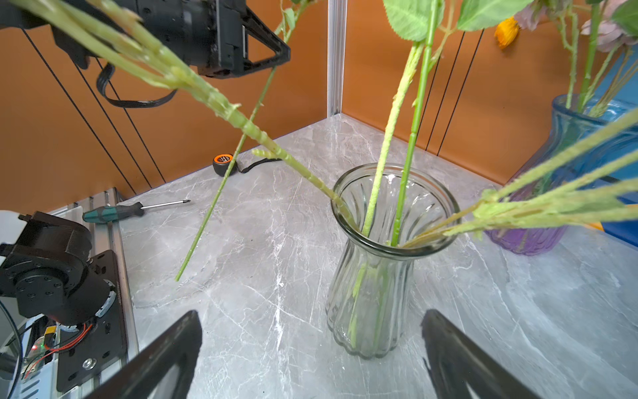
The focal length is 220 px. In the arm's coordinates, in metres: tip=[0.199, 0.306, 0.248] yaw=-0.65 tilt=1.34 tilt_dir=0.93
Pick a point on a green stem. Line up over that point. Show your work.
Green stem: at (390, 121)
Going straight down, the gripper lands: below the picture
Error right in the picture ≈ 0.072 m
Error up in the picture ≈ 0.144 m
Picture right, in the arm's axes = (cos(yaw), sin(yaw)) = (cos(-0.65), sin(-0.65)) = (0.796, -0.605)
Picture up, in the arm's axes = (-sin(yaw), cos(yaw)) = (0.605, 0.796)
Move = error right × picture right + error up × picture up = 0.072 × (0.796, -0.605) + 0.144 × (0.605, 0.796) = (0.144, 0.071) m
New position = tip + move = (0.199, 0.306) + (0.144, 0.071) = (0.343, 0.377) m
Length of the move = √(0.144² + 0.071²) = 0.161 m
Lined up before moving (within 0.02 m)? 0.161 ≥ 0.02, so no
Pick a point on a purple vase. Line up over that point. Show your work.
Purple vase: at (572, 125)
Going straight down, the gripper lands: below the picture
Error right in the picture ≈ 0.329 m
Error up in the picture ≈ 0.219 m
Picture right, in the arm's axes = (cos(yaw), sin(yaw)) = (cos(-0.65), sin(-0.65)) = (0.796, -0.605)
Picture up, in the arm's axes = (-sin(yaw), cos(yaw)) = (0.605, 0.796)
Move = error right × picture right + error up × picture up = 0.329 × (0.796, -0.605) + 0.219 × (0.605, 0.796) = (0.394, -0.025) m
New position = tip + move = (0.199, 0.306) + (0.394, -0.025) = (0.593, 0.281) m
Length of the move = √(0.394² + (-0.025)²) = 0.395 m
Lined up before moving (within 0.02 m)? 0.395 ≥ 0.02, so no
